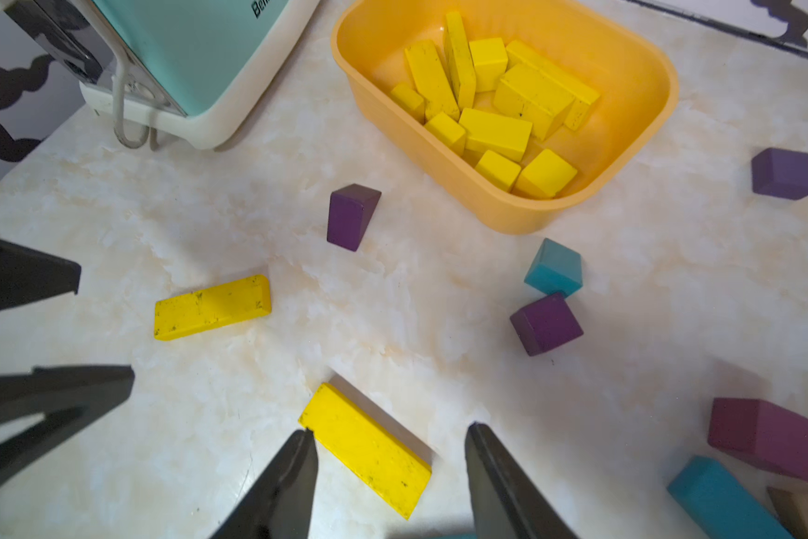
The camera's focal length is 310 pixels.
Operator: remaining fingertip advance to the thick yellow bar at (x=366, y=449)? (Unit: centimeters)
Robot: 7.0cm from the fingertips.
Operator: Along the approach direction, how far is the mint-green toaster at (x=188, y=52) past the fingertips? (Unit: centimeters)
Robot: Something like 23.1cm.
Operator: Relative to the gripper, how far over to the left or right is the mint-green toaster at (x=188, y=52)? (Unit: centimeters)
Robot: 16.4cm to the left to line up with the mint-green toaster at (x=188, y=52).
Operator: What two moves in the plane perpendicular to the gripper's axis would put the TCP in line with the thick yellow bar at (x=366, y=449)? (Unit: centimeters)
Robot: The sideways and vertical offset from the gripper's axis to the thick yellow bar at (x=366, y=449) is 1.7cm to the left and 10.1cm down.
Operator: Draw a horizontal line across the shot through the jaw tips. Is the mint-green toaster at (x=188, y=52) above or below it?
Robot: The mint-green toaster at (x=188, y=52) appears above the jaw tips in the shot.
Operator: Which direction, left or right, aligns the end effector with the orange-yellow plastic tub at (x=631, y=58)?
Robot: Right, as far as I can tell.
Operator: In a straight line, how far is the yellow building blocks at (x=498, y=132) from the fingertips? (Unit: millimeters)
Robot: That's about 254mm.
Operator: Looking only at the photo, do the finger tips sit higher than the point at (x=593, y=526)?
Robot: Yes.
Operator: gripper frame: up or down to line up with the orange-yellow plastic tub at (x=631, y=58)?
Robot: In the gripper frame, pointing straight at the orange-yellow plastic tub at (x=631, y=58) requires the gripper to move up.
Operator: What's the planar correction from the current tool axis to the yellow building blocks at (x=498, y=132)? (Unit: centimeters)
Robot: Aligning the claw with the yellow building blocks at (x=498, y=132) in the tool frame takes 9.1cm to the right and 6.5cm up.
